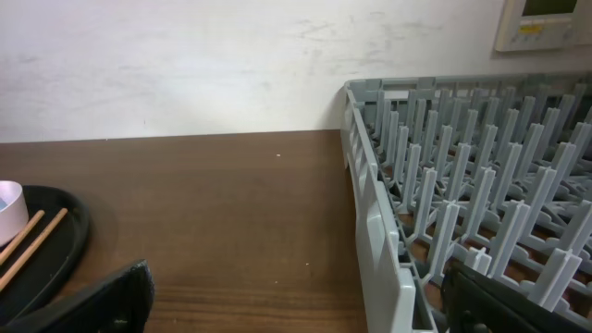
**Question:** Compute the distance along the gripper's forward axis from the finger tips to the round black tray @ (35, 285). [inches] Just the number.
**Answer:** 6.0

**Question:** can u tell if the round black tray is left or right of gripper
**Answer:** left

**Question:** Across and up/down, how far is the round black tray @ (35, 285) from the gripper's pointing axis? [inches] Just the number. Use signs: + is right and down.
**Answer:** [-10.4, 6.6]

